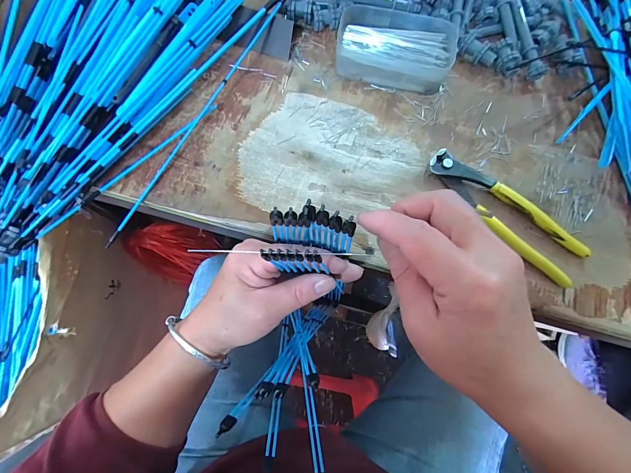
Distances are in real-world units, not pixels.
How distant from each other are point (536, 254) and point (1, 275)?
2.073 feet

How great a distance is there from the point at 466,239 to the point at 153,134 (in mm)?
305

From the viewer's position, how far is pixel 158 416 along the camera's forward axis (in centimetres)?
24.4

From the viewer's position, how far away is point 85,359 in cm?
46.0

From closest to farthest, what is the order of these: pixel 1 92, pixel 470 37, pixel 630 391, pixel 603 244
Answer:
pixel 1 92 < pixel 603 244 < pixel 470 37 < pixel 630 391

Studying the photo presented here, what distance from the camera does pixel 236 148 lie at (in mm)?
330

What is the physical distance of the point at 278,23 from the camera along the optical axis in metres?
0.348

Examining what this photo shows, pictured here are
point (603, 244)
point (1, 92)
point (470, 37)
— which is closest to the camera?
point (1, 92)

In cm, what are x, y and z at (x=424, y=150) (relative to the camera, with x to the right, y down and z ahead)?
(11.0, -8.8, 33.4)

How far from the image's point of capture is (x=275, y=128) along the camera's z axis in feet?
1.109

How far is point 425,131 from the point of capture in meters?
0.340

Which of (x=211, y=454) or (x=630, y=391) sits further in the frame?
(x=630, y=391)

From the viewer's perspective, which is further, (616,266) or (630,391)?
(630,391)

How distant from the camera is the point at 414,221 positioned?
16.5cm

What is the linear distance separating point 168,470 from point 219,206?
221 millimetres

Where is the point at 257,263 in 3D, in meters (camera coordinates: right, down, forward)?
(-0.039, 0.018, 0.227)

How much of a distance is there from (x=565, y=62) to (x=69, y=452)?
0.565 metres

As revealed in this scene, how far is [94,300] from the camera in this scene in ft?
1.535

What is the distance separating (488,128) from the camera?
1.129 feet

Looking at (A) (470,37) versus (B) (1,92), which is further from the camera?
(A) (470,37)

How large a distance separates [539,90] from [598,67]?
5.9 centimetres

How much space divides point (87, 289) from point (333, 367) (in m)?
0.733

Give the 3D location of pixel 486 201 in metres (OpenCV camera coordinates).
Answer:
(0.166, -0.034, 0.318)
